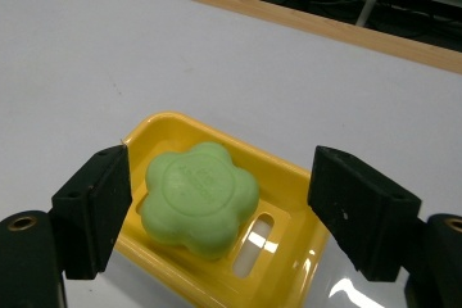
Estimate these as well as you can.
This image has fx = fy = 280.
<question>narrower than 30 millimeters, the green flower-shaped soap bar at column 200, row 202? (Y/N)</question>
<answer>N</answer>
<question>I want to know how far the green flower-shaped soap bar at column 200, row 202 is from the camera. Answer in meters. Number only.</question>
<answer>0.140</answer>
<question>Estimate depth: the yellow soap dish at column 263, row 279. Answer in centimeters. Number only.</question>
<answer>15.3</answer>
